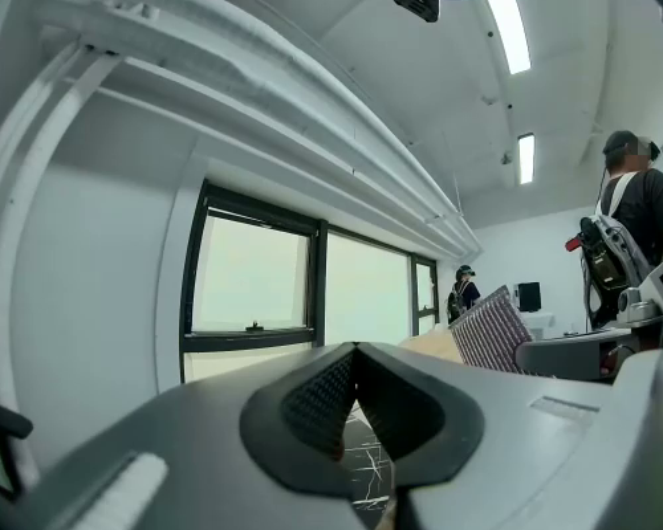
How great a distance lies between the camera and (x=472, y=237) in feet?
8.63

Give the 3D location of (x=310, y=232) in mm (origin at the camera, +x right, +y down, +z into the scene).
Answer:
(-165, -257, 1573)

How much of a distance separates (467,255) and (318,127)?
370.7 centimetres

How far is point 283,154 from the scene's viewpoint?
3.698 ft

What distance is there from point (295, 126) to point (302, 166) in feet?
1.19

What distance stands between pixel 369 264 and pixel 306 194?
1.13 meters

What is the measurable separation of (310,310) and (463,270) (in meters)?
1.69

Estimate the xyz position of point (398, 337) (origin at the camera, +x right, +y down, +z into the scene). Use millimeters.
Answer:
(811, 910, 2335)

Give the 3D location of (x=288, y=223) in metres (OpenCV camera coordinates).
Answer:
(-0.321, -0.305, 1.447)

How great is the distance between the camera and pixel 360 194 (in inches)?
62.78

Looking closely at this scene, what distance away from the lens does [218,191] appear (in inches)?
44.18

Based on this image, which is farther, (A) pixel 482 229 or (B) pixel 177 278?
(A) pixel 482 229

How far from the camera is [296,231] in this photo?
1.49 metres

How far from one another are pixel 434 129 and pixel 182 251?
297.7cm

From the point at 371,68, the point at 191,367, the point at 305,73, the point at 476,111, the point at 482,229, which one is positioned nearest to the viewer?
the point at 305,73

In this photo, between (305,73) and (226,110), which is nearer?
(305,73)

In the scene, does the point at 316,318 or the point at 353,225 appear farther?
the point at 353,225

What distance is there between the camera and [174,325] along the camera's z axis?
2.285 ft

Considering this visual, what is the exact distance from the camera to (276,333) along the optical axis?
131.9 centimetres

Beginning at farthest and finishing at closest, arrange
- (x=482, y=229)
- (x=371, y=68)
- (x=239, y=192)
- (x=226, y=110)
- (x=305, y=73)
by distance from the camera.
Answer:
(x=482, y=229), (x=371, y=68), (x=239, y=192), (x=226, y=110), (x=305, y=73)

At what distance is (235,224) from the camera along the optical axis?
1253 mm

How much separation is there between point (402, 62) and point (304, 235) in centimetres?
197.8

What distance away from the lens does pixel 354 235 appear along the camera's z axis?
194.6 cm
